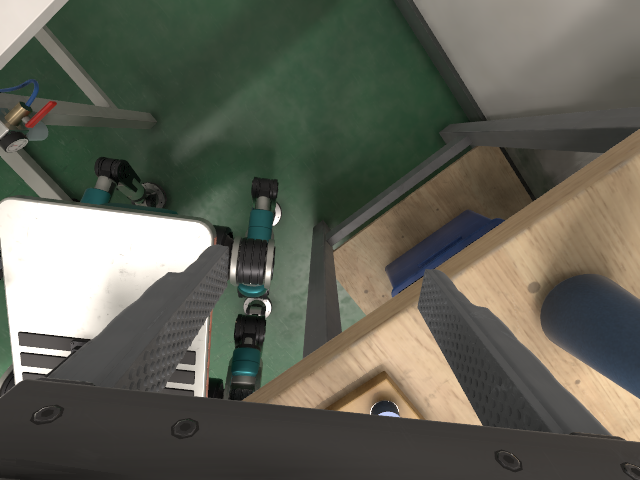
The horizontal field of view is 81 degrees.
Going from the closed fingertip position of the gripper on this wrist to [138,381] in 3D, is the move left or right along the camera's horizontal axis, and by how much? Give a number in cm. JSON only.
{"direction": "left", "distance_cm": 5.4}

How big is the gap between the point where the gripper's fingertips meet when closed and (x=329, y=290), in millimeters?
495

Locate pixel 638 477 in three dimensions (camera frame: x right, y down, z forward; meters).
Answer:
(0.057, 0.043, 0.067)

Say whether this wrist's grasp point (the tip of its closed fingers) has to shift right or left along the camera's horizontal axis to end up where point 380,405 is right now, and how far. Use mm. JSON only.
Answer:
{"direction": "right", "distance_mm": 53}

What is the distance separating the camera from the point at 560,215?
0.319m

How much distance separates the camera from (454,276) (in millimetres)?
336

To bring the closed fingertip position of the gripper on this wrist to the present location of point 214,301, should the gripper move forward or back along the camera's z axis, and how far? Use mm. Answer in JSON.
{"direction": "back", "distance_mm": 24}

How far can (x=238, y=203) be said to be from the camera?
122.6 cm

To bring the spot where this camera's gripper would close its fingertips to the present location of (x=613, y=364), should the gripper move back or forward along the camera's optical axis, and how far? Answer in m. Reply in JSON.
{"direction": "forward", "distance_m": 0.051}

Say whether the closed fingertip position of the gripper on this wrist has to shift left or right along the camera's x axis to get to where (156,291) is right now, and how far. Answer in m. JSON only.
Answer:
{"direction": "left", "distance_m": 0.064}

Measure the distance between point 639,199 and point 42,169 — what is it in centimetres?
143.8

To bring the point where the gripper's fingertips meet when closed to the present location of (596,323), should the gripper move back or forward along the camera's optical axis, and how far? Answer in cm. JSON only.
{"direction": "forward", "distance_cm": 6.9}

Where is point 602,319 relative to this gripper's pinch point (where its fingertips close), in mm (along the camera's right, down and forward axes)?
(205, 38, 67)

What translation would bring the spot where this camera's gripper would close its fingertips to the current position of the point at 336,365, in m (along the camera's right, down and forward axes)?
(0.013, 0.100, 0.151)

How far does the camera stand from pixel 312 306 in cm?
64.7

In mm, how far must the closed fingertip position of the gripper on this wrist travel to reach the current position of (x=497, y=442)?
140

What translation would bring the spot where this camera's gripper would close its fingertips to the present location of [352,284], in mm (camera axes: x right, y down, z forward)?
(88, 103, 831)

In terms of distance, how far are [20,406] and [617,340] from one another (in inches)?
12.81

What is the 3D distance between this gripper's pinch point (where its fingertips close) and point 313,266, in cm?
64.5

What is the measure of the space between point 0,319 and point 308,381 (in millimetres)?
1510
